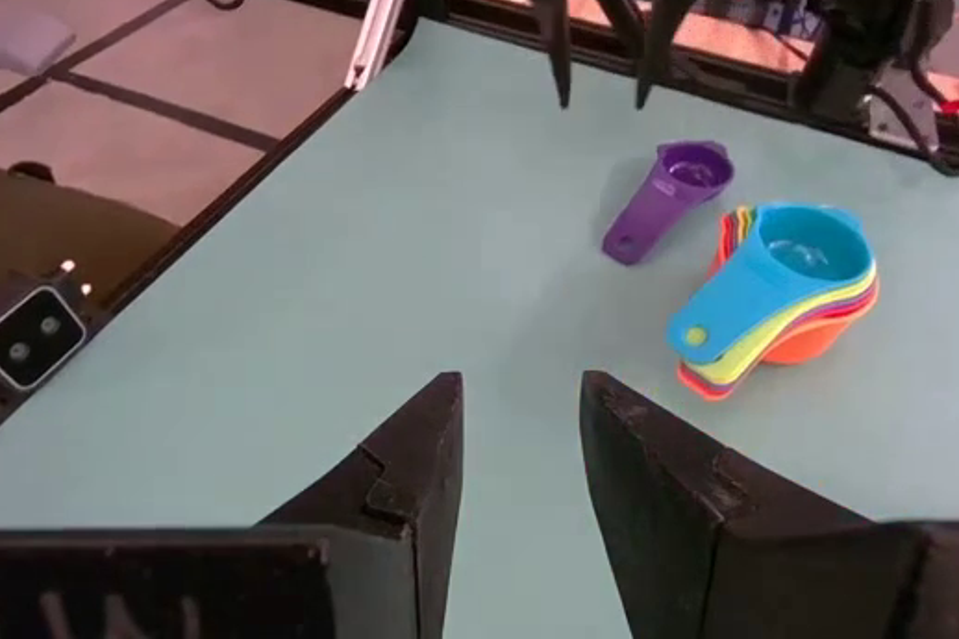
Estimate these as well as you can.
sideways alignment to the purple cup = right: 116 mm
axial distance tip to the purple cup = 308 mm
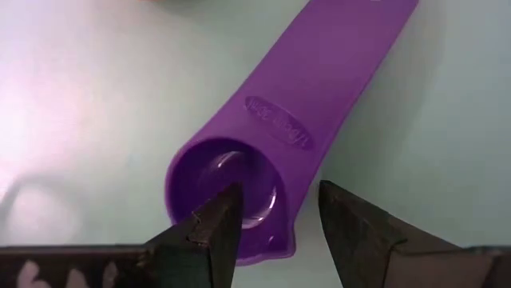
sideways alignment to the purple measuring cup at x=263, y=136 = left: 8 mm
